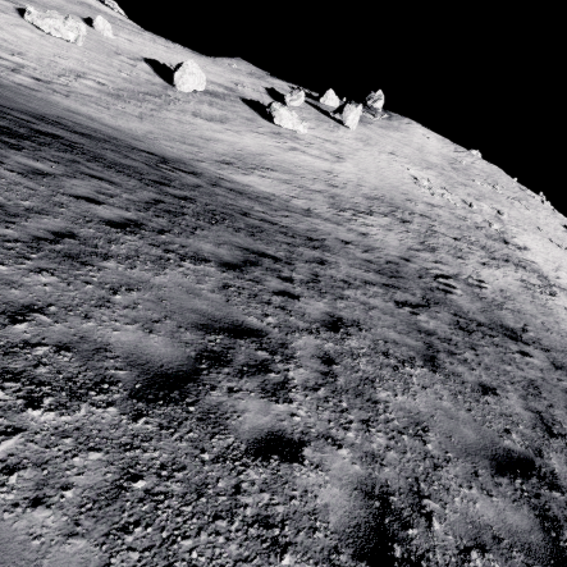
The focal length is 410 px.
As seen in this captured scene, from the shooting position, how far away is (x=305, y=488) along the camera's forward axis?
11.5ft

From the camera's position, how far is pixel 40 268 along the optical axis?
175 inches

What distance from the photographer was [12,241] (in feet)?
15.3

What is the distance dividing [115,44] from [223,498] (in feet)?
121

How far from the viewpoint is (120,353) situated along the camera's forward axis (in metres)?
3.83

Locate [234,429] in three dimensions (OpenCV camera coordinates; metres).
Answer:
(-0.45, 1.29, 3.71)

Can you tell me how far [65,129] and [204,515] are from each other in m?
12.8

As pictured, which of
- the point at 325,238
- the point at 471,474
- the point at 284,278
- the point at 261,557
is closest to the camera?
the point at 261,557

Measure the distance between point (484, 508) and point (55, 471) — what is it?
13.8 feet

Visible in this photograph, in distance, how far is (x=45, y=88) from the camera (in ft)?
57.7

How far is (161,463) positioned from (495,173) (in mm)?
66763

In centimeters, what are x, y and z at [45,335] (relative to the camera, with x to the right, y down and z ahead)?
(-215, 47, 352)

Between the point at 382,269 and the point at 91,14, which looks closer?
the point at 382,269

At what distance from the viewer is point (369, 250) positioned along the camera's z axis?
1615 cm

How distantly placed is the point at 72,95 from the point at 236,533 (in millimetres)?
21508

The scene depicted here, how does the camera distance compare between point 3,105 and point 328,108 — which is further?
point 328,108

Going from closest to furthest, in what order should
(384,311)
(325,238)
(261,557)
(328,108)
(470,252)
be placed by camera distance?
(261,557), (384,311), (325,238), (470,252), (328,108)

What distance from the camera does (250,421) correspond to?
3911 millimetres

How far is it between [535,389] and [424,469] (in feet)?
20.8

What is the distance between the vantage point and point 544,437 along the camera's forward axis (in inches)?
288

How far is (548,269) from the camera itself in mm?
34063

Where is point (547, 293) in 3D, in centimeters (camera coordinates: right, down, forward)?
(1376, 44, 2318)
